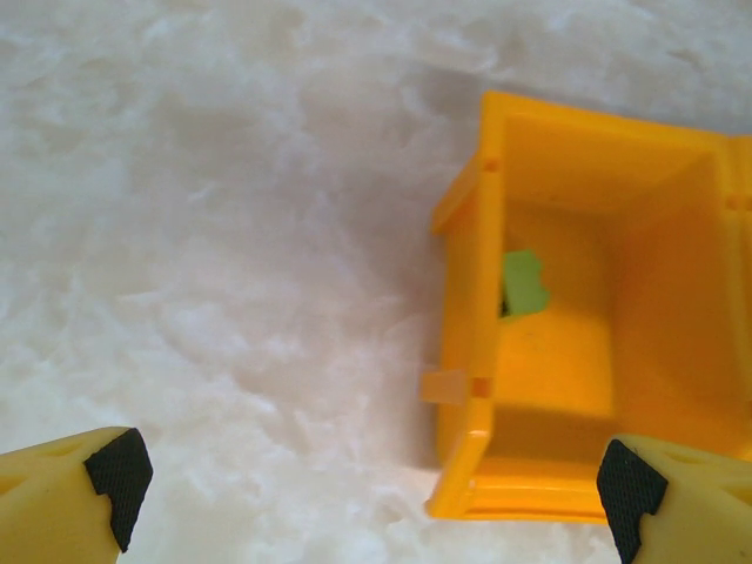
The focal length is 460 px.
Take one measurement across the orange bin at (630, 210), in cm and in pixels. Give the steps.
Real size ≈ 18.1 cm
Opposite edges: (583, 520), (594, 113)
Apparent size = √((594 − 583)² + (520 − 113)²) = 407 px
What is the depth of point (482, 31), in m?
0.30
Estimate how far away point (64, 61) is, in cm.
25.5
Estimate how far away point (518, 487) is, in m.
0.19
